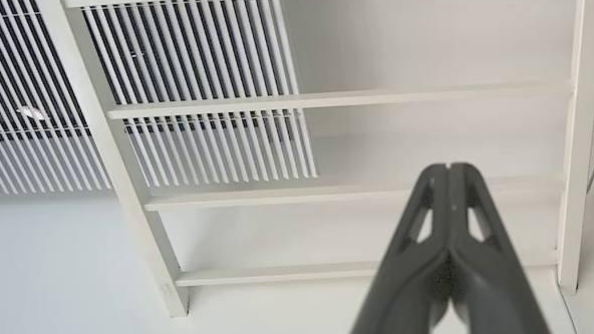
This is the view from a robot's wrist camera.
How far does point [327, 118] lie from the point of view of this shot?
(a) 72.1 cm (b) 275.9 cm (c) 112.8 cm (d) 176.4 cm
c
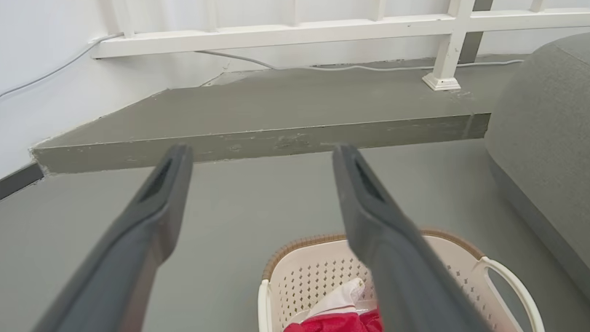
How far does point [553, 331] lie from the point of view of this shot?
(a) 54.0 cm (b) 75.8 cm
a
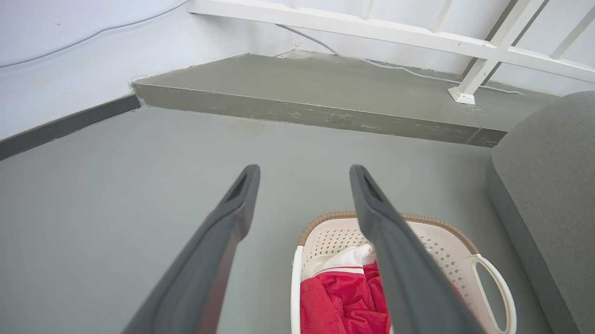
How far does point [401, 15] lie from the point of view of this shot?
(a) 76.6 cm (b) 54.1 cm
a
